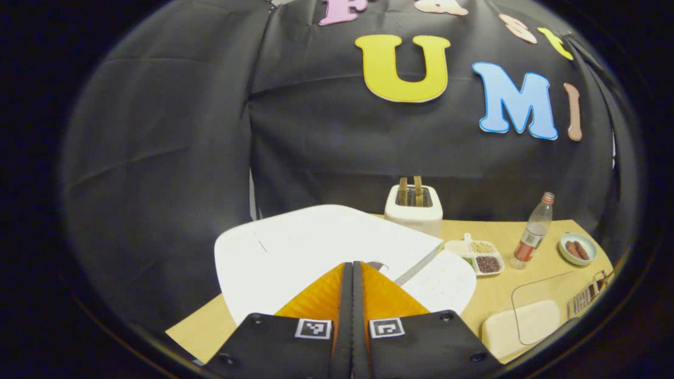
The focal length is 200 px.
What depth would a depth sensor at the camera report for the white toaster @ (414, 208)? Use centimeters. 40.5 cm.
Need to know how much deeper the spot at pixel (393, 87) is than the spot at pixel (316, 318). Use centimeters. 48.5 cm.
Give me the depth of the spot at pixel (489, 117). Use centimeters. 46.3 cm.
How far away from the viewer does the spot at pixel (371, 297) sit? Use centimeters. 9.8 cm.
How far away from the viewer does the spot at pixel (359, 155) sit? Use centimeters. 68.9 cm.
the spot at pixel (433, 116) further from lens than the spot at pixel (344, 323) Yes.
